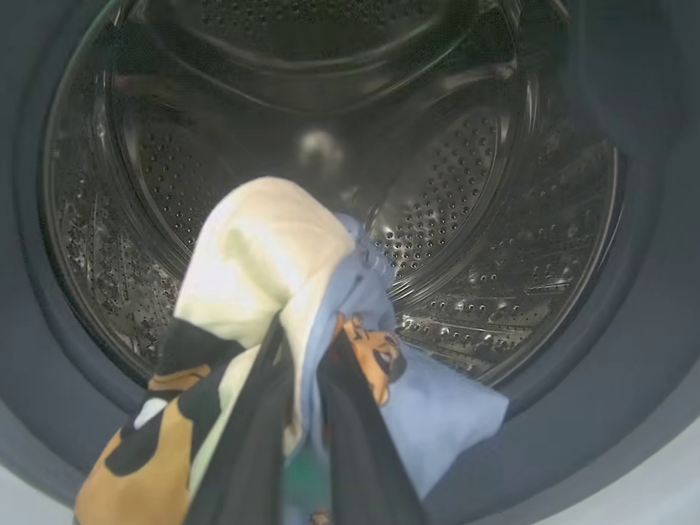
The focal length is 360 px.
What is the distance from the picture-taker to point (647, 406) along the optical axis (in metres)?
0.17

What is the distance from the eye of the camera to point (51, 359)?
0.562 feet

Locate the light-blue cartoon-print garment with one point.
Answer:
(265, 247)

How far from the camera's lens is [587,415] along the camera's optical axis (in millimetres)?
192

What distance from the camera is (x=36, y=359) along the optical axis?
0.523 ft

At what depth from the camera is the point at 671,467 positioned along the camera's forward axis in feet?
0.62

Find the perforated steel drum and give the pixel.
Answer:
[468, 183]

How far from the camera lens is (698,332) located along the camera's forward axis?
14.9cm

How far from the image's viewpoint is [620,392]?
0.590ft

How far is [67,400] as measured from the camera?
17.1cm

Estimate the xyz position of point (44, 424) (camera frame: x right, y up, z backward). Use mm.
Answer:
(-137, -74, -149)
